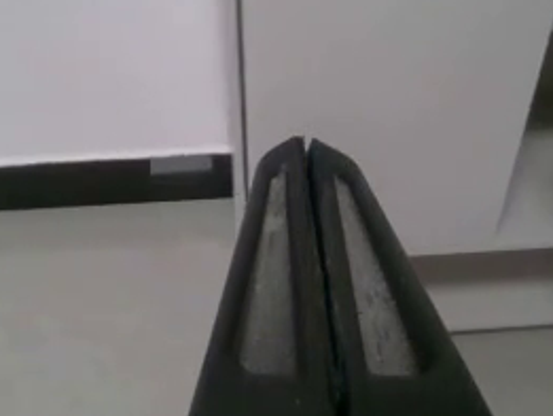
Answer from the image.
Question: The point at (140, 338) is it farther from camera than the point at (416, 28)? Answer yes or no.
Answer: yes

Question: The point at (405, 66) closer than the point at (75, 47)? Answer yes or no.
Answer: yes

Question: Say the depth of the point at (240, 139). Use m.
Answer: 0.521 m

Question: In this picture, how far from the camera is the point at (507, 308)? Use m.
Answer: 0.740 m

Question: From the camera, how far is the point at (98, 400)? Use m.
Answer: 0.651 m

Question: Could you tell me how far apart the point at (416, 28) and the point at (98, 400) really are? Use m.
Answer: 0.441 m

